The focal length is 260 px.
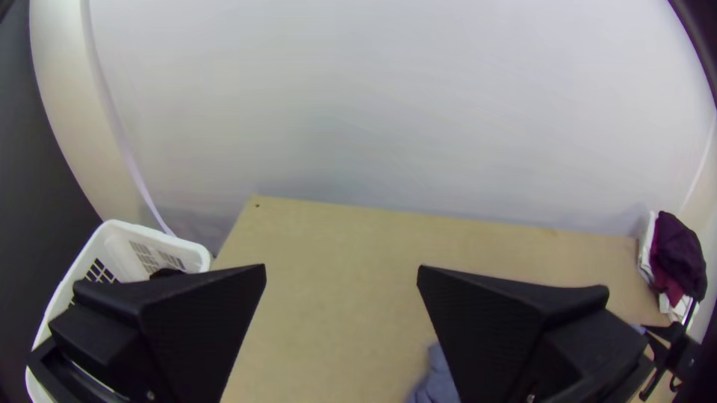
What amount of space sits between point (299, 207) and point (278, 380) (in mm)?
294

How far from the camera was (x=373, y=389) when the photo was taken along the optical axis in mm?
237

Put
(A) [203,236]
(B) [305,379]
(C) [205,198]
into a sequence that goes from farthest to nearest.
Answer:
1. (A) [203,236]
2. (C) [205,198]
3. (B) [305,379]

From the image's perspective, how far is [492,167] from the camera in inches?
16.76

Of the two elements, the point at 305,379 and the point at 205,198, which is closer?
the point at 305,379

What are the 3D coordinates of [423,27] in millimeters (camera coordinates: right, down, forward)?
(119, -258, 293)

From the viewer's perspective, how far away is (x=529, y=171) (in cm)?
40.9

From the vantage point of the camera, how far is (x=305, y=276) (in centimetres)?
35.5

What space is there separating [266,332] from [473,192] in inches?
17.56

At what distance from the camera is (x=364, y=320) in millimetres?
303

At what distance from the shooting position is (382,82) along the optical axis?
1.198ft

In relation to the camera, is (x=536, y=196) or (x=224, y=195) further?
(x=224, y=195)

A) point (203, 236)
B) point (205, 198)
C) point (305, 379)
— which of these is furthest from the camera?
point (203, 236)

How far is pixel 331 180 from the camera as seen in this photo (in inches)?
20.12

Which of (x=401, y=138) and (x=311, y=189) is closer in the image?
(x=401, y=138)

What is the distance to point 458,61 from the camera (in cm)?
31.6

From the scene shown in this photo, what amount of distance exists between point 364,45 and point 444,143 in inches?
8.46

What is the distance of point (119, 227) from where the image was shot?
0.447 metres

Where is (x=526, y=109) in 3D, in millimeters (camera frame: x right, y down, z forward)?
(319, -167, 335)

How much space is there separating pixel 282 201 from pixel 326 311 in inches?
9.12

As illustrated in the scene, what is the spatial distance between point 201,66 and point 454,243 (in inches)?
21.06

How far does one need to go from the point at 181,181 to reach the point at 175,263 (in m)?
0.226

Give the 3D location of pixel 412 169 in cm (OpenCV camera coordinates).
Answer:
(13.4, -6.8, 46.5)
